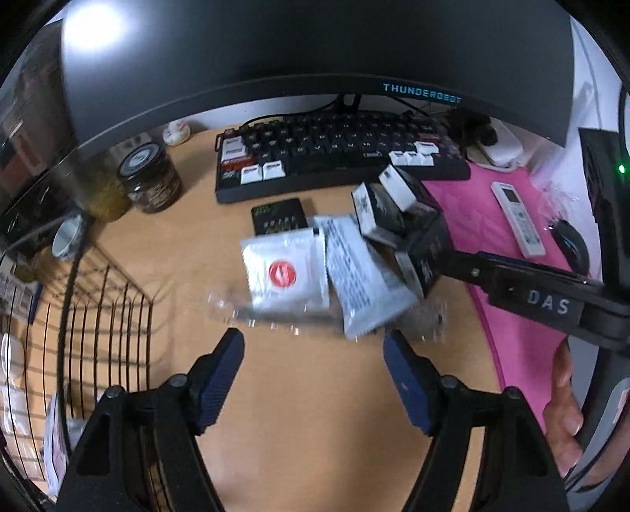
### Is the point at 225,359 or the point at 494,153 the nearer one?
The point at 225,359

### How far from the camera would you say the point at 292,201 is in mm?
~217 millimetres

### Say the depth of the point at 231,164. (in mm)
~221 millimetres

